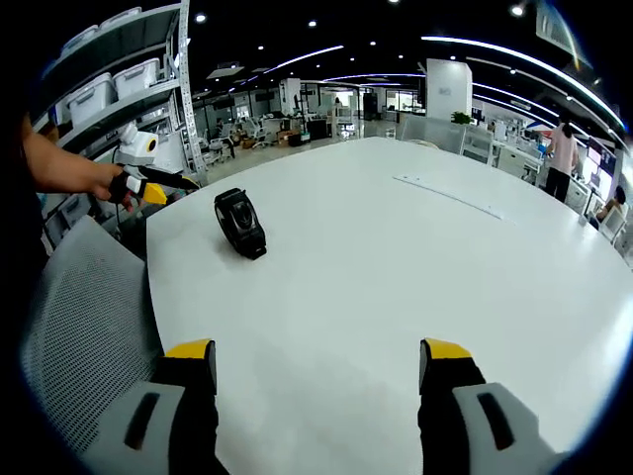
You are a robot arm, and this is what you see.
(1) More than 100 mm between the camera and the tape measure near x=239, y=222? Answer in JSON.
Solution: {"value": true}
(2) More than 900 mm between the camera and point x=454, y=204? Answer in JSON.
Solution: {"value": false}
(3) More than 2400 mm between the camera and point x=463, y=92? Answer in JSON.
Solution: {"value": true}
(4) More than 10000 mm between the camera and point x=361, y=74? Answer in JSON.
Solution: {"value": false}
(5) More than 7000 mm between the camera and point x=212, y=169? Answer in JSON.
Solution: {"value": false}
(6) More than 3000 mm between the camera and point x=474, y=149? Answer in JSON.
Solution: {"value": false}
